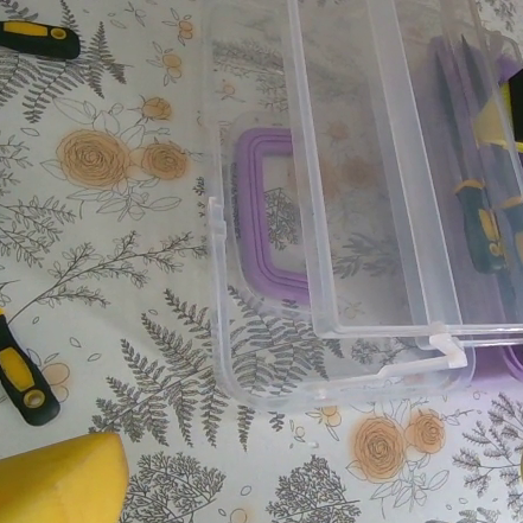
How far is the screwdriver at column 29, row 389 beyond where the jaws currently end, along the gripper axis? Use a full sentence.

The axial distance from the jaws to the screwdriver at column 29, row 389 is 98 millimeters.

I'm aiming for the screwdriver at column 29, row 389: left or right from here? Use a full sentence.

In the photo, the screwdriver at column 29, row 389 is found to the left of the gripper.

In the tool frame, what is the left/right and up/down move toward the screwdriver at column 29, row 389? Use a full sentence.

In the gripper's frame, pointing the fingers straight at the screwdriver at column 29, row 389 calls for a shift of 134 millimeters left and 64 millimeters down.

